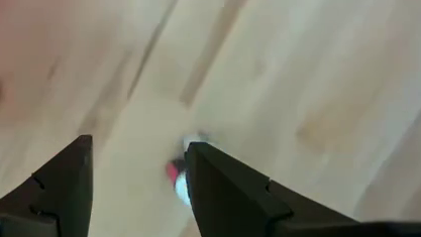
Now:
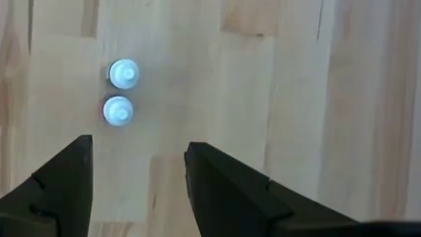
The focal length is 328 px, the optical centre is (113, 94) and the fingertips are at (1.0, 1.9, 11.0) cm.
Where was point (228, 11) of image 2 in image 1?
[307, 122]
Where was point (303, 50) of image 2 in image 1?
[349, 174]
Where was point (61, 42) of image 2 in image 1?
[158, 100]
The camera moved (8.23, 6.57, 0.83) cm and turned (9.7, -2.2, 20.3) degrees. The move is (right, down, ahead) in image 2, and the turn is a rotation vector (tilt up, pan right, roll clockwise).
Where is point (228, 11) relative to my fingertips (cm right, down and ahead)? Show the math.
In image 1: (307, 122)
Lens distortion: small
With the camera's turn undone = (307, 122) rotated by (-9.7, 2.2, -20.3) degrees = (334, 105)
Shift in x = 334 - 228 = 106 px
Pixels from centre = 334 - 113 = 221 px
Depth = (focal length * move right - pixels from centre * move ahead) / shift = (328 * 8.23 - 221 * 0.83) / 106 = (2699.44 - 183.43) / 106 = 2516.01 / 106 = 23.7 cm
Right of the camera = (x - centre x) * depth / focal length = (228 - 113) * 23.7 / 328 = 8.3 cm
Down from the camera = (y - centre y) * depth / focal length = (11 - 94) * 23.7 / 328 = -6.0 cm
Offset = (right, down, depth) - fingertips = (8.3, -6.0, 23.7) - (1.0, 1.9, 11.0) = (7.3, -7.9, 12.7) cm
Between the fingers? no
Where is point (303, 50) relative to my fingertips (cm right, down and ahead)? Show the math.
In image 1: (349, 174)
Lens distortion: small
With the camera's turn undone = (349, 174) rotated by (-9.7, 2.2, -20.3) degrees = (402, 140)
Shift in x = 402 - 303 = 99 px
Pixels from centre = 402 - 113 = 289 px
Depth = (focal length * move right - pixels from centre * move ahead) / shift = (328 * 8.23 - 289 * 0.83) / 99 = (2699.44 - 239.87) / 99 = 2459.57 / 99 = 24.8 cm
Right of the camera: about 14.5 cm
Down from the camera: about -3.4 cm
Offset = (right, down, depth) - fingertips = (14.5, -3.4, 24.8) - (1.0, 1.9, 11.0) = (13.5, -5.3, 13.8) cm
Between the fingers? no
